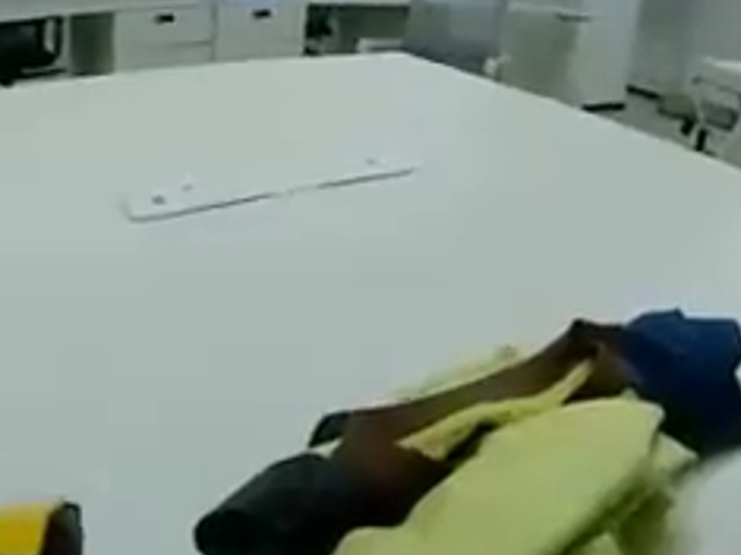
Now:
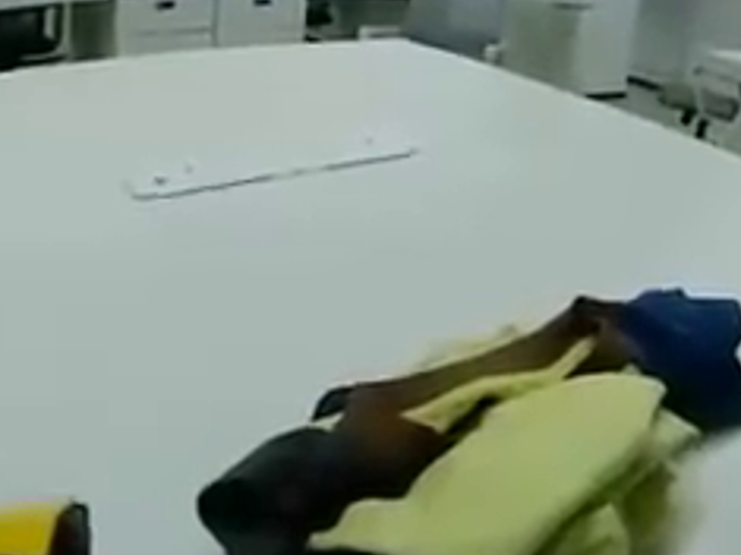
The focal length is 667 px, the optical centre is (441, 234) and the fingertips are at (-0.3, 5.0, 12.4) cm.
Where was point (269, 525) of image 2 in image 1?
[266, 549]
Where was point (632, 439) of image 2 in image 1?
[630, 466]
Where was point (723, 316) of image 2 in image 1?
[722, 337]
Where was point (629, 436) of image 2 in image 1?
[627, 463]
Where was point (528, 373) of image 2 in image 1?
[525, 399]
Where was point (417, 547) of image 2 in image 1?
out of view
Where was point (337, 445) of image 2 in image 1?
[334, 473]
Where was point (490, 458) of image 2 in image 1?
[487, 486]
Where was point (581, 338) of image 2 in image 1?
[579, 363]
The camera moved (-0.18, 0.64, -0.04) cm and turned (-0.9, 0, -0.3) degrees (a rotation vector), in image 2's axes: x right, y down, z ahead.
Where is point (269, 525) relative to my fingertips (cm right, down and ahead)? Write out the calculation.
Same point in image 1: (266, 549)
Lens distortion: too large to triangulate
Depth by eye: about 21.1 cm
Right of the camera: about -6.0 cm
Down from the camera: about 10.1 cm
Offset = (right, down, depth) - fingertips = (-6.0, 10.1, 21.1) - (-0.3, 5.0, 12.4) = (-5.7, 5.1, 8.7) cm
Between the fingers? no
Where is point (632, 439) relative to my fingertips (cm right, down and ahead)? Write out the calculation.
Same point in image 1: (630, 466)
Lens distortion: too large to triangulate
Depth by eye: about 22.9 cm
Right of the camera: about 7.0 cm
Down from the camera: about 7.5 cm
Offset = (right, down, depth) - fingertips = (7.0, 7.5, 22.9) - (-0.3, 5.0, 12.4) = (7.3, 2.5, 10.5) cm
Between the fingers? no
